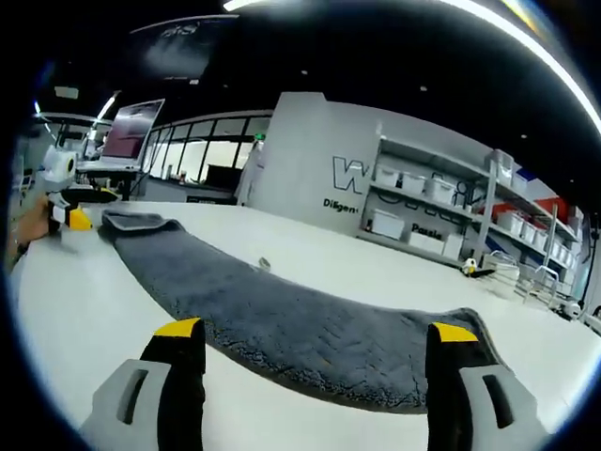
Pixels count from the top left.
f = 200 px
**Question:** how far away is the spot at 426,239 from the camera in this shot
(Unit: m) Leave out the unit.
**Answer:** 2.06

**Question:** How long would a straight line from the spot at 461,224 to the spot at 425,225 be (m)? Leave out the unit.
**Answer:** 0.59

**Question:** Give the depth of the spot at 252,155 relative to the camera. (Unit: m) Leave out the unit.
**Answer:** 2.61

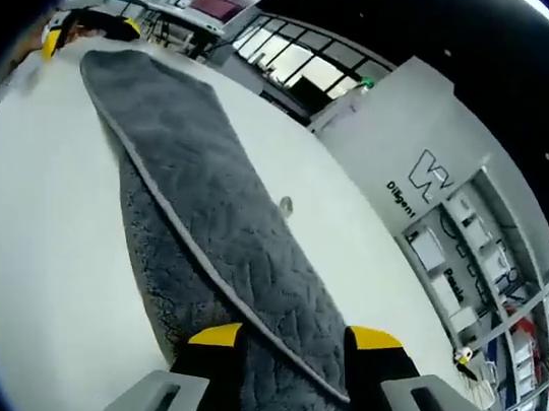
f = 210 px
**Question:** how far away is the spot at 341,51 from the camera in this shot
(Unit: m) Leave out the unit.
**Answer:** 3.39

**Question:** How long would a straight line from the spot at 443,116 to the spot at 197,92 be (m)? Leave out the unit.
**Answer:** 2.92

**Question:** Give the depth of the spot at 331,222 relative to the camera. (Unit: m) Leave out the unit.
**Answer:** 0.37

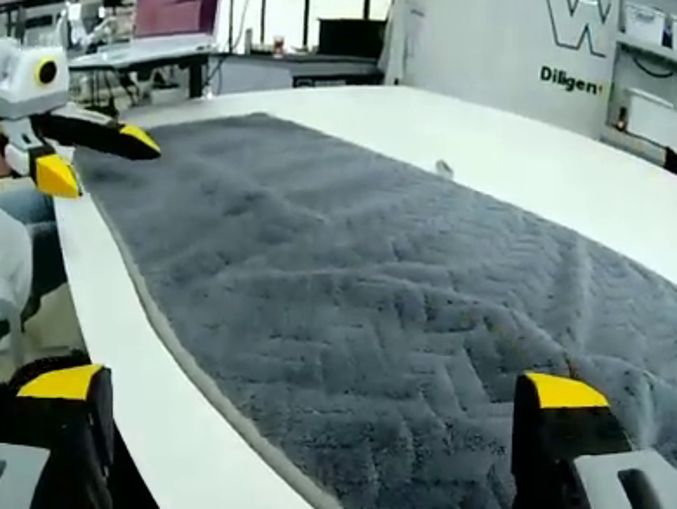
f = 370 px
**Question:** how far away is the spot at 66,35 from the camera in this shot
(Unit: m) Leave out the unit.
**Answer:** 3.58

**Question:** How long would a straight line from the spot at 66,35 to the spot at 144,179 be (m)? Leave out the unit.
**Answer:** 5.86

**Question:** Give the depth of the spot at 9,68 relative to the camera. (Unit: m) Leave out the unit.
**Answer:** 0.20

